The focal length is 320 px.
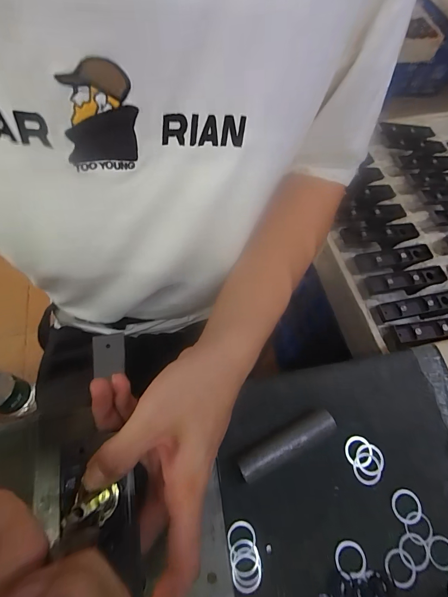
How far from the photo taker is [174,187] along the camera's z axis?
224 millimetres

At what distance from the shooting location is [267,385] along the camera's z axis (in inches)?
12.49

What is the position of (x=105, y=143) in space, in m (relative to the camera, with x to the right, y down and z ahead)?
(-0.069, -0.090, 0.188)

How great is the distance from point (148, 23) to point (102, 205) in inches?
4.32

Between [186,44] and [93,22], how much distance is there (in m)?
0.045

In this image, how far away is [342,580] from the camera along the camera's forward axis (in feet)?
0.859

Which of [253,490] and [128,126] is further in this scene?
[253,490]

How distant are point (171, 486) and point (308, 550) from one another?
155 mm

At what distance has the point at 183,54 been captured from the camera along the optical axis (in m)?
0.170

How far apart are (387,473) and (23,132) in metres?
0.377

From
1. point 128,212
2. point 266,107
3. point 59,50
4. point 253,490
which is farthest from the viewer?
point 253,490

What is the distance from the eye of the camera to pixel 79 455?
0.222 metres

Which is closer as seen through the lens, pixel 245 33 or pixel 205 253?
pixel 245 33

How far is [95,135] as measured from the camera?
0.183m

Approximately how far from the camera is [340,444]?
30.5 cm

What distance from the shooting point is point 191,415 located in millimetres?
202

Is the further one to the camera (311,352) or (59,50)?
(311,352)

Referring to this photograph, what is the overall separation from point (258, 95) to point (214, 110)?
0.029 meters

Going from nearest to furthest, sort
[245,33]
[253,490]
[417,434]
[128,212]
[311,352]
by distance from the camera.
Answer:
[245,33] → [128,212] → [253,490] → [417,434] → [311,352]

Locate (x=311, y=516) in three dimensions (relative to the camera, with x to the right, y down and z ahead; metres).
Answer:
(0.075, 0.187, 0.278)

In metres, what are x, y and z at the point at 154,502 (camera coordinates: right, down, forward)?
(-0.050, 0.146, 0.232)

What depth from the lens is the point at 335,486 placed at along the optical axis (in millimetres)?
289

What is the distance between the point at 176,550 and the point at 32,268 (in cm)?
27.2
